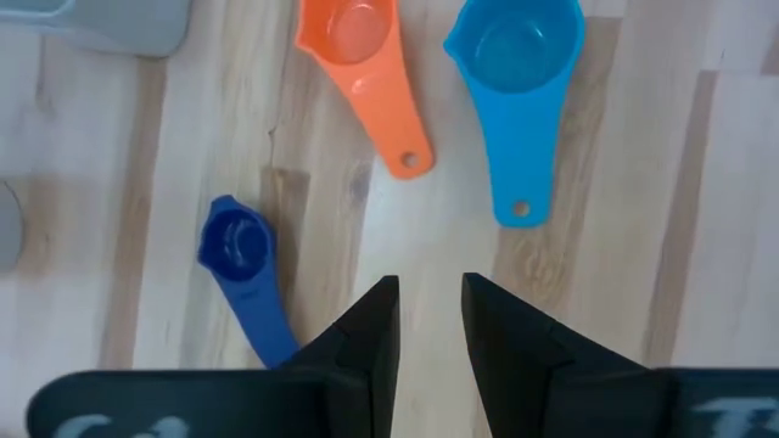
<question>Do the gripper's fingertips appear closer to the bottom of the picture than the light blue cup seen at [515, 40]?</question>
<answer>Yes.</answer>
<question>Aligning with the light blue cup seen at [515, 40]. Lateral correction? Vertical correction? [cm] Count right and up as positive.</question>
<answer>[6.2, 7.8]</answer>
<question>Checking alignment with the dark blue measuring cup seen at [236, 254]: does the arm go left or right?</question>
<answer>left</answer>
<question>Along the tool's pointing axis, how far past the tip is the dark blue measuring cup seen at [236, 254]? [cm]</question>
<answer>15.7</answer>
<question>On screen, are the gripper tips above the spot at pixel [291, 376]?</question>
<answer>Yes.</answer>
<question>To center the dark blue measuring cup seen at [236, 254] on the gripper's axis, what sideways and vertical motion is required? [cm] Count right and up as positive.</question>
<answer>[-12.1, -6.1]</answer>
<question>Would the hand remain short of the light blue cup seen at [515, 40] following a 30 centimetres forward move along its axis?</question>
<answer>No.</answer>
